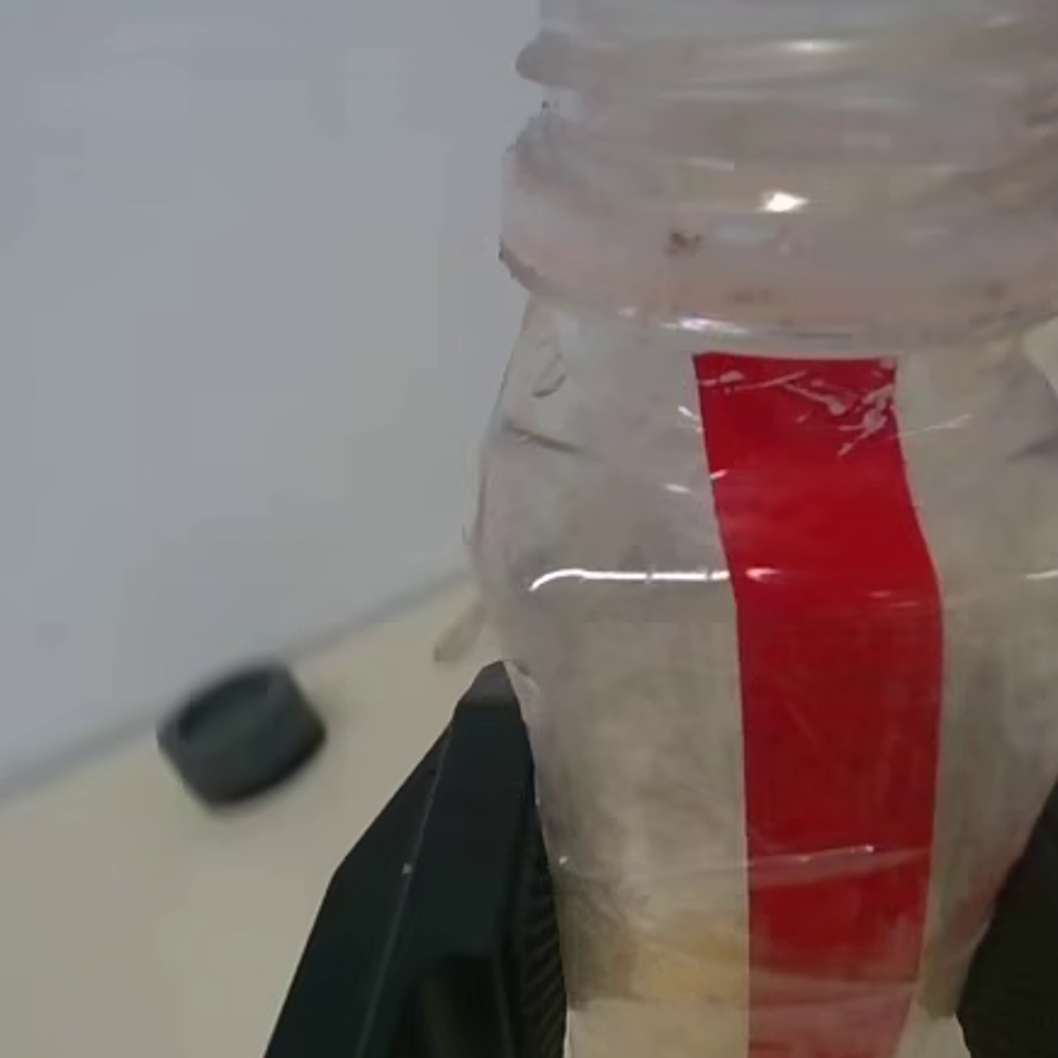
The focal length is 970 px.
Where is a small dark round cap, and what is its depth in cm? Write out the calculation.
Pixel: (244, 733)
Edge pixels: (178, 777), (305, 692)
Size in the image = sqrt((305 - 178)**2 + (777 - 692)**2) = 153 px
Real size ~ 6.0 cm
Depth = focal length * real size / size in the image = 970 * 6.0 / 153 = 38.0 cm
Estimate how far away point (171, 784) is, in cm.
42.0
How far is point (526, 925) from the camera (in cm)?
6.3
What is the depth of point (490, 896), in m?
0.060
